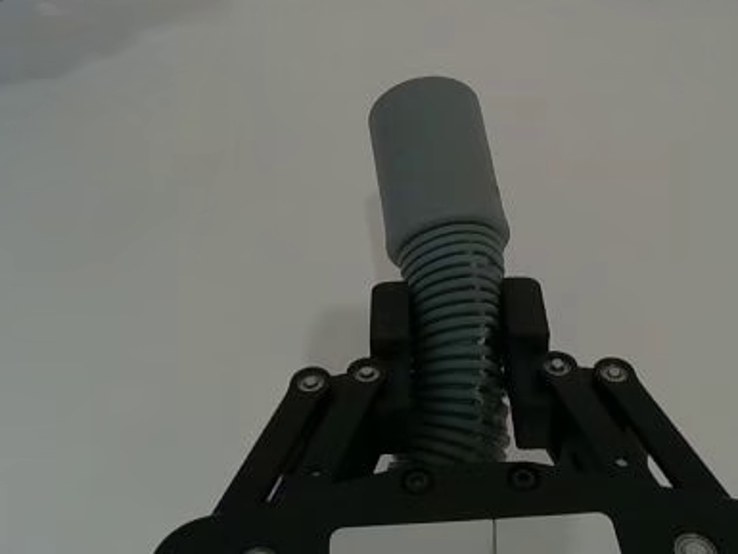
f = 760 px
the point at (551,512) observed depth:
11.5 centimeters
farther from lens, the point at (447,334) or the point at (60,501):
the point at (60,501)
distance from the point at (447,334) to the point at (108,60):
21.7 centimeters
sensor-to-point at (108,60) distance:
31.2 centimeters
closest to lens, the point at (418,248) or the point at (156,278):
the point at (418,248)
